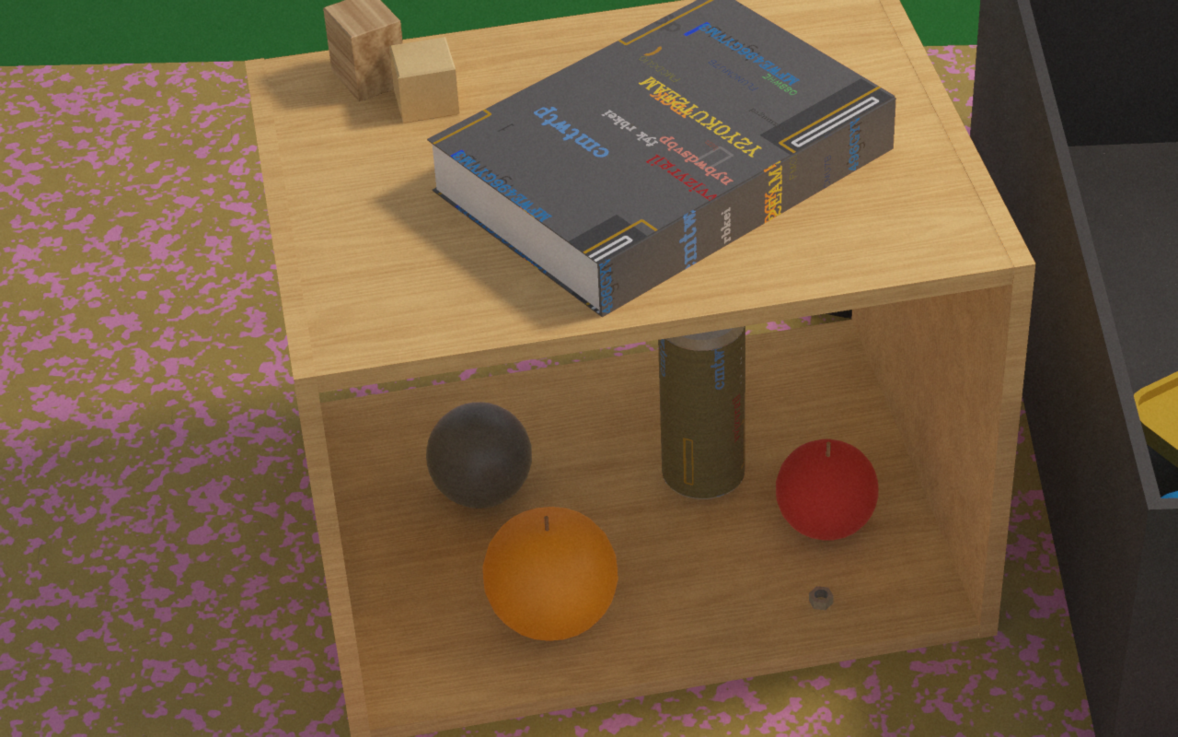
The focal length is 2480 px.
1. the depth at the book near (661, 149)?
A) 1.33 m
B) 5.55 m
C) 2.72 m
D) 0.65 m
A) 1.33 m
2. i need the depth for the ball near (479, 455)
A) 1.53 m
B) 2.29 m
A) 1.53 m
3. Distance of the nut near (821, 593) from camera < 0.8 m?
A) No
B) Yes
A) No
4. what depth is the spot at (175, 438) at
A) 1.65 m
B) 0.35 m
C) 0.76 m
A) 1.65 m
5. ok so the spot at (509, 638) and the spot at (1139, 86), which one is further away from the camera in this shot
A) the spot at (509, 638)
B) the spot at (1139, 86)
B) the spot at (1139, 86)
